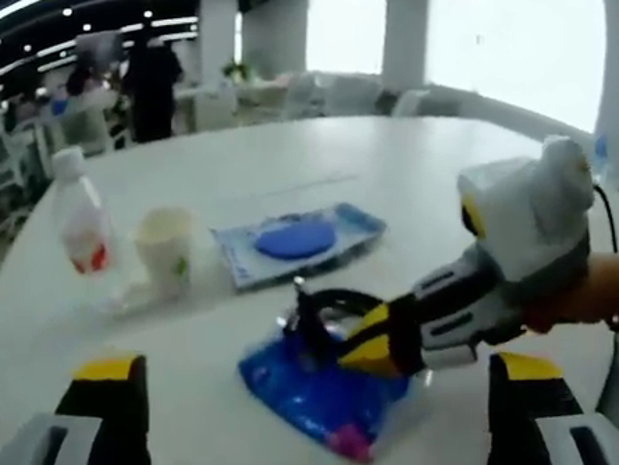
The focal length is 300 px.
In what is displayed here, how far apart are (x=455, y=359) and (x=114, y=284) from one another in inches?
14.14

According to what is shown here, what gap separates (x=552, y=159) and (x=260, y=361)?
9.28 inches

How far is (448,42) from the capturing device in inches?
84.18

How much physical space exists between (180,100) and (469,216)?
3299 mm

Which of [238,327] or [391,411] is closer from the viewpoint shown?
[391,411]

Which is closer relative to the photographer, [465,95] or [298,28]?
[465,95]

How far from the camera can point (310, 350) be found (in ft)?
0.693

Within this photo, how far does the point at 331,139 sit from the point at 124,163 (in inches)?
24.58

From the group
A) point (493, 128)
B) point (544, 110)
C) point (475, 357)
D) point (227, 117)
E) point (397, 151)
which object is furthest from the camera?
point (227, 117)

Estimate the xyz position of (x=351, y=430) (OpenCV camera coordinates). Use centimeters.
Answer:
(2.8, 13.5, 16.7)

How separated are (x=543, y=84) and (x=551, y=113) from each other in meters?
0.240

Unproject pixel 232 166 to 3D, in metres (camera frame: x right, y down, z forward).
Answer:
(-0.176, -0.151, 0.652)

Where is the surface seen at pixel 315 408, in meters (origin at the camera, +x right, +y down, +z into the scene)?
(0.003, 0.126, 0.185)

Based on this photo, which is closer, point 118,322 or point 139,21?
point 118,322

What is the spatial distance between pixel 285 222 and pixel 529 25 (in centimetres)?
256.4

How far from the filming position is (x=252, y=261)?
13.62 inches

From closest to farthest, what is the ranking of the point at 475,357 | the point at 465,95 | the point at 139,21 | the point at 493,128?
1. the point at 475,357
2. the point at 493,128
3. the point at 465,95
4. the point at 139,21

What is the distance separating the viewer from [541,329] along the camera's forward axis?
0.442ft

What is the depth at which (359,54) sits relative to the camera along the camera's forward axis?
127.19 inches

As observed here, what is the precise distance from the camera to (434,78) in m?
2.440

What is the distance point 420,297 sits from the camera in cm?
19.5

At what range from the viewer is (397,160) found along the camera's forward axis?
2.339 ft

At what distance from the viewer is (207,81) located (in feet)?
15.727
